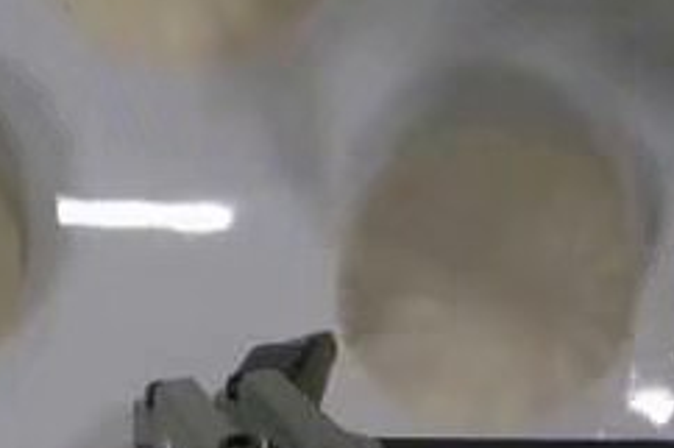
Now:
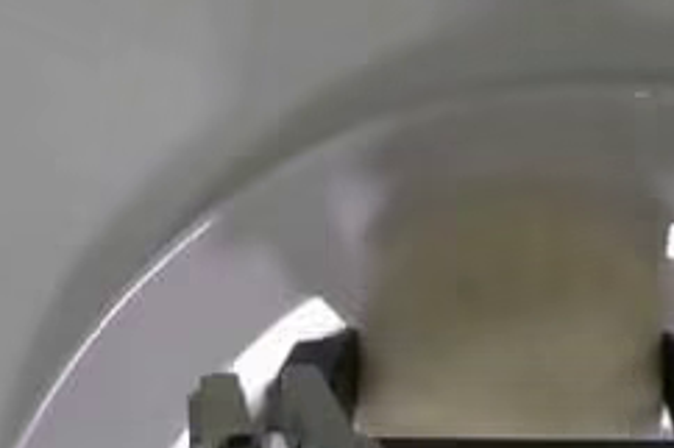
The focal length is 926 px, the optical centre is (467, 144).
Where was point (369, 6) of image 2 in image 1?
out of view
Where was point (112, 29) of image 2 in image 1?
out of view
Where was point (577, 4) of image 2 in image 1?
out of view
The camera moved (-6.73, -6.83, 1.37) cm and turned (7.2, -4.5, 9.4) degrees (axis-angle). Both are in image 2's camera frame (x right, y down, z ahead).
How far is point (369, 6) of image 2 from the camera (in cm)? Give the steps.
Match in image 1: out of view, so can't triangulate
Estimated depth ≈ 25.3 cm
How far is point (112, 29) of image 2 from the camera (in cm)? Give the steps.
Match in image 1: out of view, so can't triangulate
Estimated depth ≈ 25.3 cm
